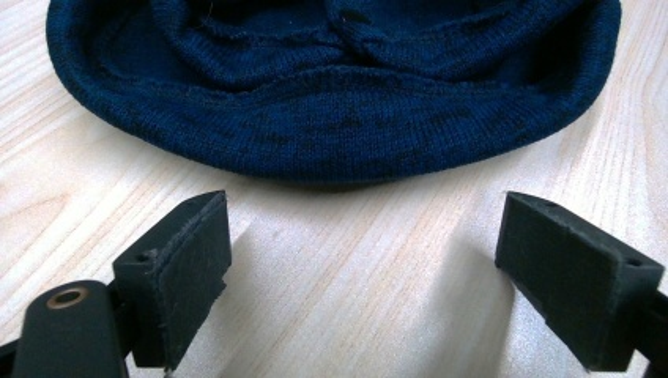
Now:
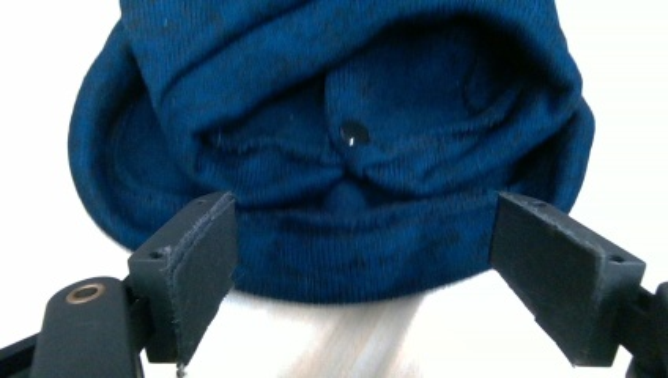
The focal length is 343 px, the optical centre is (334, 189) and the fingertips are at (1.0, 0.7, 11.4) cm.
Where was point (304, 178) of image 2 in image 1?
[298, 54]
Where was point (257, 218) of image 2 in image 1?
[243, 95]
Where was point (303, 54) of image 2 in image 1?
out of view
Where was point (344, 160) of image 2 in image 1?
[342, 38]
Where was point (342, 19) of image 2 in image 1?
out of view
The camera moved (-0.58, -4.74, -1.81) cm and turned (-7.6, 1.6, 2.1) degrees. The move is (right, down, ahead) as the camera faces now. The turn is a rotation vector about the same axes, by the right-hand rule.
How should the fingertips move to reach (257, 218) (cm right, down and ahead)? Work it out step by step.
In image 1: (243, 95)
Lens distortion: small
Corrected for the turn = (243, 95) rotated by (7.6, -1.6, -2.1) degrees = (224, 47)
Disparity in y = 47 − 218 = -171 px
Pixels from centre = 47 − 189 = -142 px
Depth = (focal length × move down − pixels from centre × move ahead) ÷ disparity = (343 × (-4.74) − (-142) × (-1.81)) ÷ (-171) = (-1625.82 − 257.02) ÷ (-171) = -1882.84 ÷ (-171) = 11.0 cm
Right of the camera = (x − centre x) × depth ÷ focal length = (257 − 334) × 11.0 ÷ 343 = -2.5 cm
Down from the camera = (y − centre y) × depth ÷ focal length = (218 − 189) × 11.0 ÷ 343 = 0.9 cm
From the fingertips = (right, down, depth) − fingertips = (-2.5, 0.9, 11.0) − (1.0, 0.7, 11.4) = (-3.5, 0.2, -0.4) cm
Between the fingers? maybe
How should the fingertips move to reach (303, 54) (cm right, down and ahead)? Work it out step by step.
In image 1: out of view, so can't triangulate
Estimated depth ≈ 12.3 cm
Right of the camera = (x − centre x) × depth ÷ focal length = (303 − 334) × 12.3 ÷ 343 = -1.1 cm
Down from the camera = (y − centre y) × depth ÷ focal length = (54 − 189) × 12.3 ÷ 343 = -4.8 cm
From the fingertips = (right, down, depth) − fingertips = (-1.1, -4.8, 12.3) − (1.0, 0.7, 11.4) = (-2.1, -5.5, 0.9) cm
Between the fingers? no
